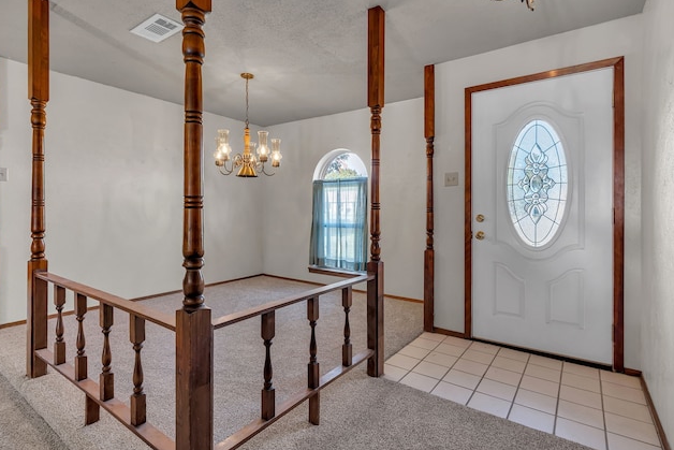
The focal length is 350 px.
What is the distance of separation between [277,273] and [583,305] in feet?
14.2

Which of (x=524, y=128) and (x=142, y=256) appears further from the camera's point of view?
(x=142, y=256)

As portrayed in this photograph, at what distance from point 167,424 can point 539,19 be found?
3583 millimetres

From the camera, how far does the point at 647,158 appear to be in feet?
7.55

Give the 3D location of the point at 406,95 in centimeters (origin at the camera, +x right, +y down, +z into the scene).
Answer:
(85, -160, 436)

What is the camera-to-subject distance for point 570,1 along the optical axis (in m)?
2.36

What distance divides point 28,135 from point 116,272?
166 centimetres

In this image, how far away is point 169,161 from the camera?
4.70 metres

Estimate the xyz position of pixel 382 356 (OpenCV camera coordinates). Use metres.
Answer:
(0.32, 0.93, 2.51)

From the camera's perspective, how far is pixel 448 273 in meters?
3.34

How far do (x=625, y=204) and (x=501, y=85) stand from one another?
1323 mm

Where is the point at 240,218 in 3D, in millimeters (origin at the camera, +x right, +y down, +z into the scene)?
(-1556, -103, 5709)

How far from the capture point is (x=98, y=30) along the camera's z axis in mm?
2772

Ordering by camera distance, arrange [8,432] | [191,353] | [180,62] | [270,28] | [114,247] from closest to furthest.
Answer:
[191,353], [8,432], [270,28], [180,62], [114,247]

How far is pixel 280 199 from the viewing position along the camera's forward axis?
5881 mm

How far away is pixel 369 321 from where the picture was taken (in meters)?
2.49

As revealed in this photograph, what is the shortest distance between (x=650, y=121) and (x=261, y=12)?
2655 millimetres

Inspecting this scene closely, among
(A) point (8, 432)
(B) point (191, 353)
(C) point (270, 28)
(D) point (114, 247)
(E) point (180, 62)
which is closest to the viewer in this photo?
(B) point (191, 353)

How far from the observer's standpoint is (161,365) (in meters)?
2.60

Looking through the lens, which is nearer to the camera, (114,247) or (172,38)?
(172,38)

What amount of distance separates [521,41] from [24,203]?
485 centimetres

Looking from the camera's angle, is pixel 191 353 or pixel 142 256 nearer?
pixel 191 353

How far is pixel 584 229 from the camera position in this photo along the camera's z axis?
2.70 meters
